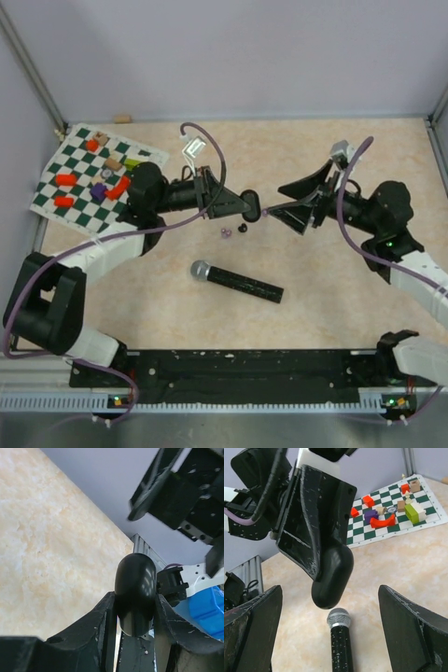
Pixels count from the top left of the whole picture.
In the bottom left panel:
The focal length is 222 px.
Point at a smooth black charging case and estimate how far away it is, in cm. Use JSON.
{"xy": [135, 582], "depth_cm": 11.9}
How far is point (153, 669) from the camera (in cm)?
53.2
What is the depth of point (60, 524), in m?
0.524
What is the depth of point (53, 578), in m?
0.434
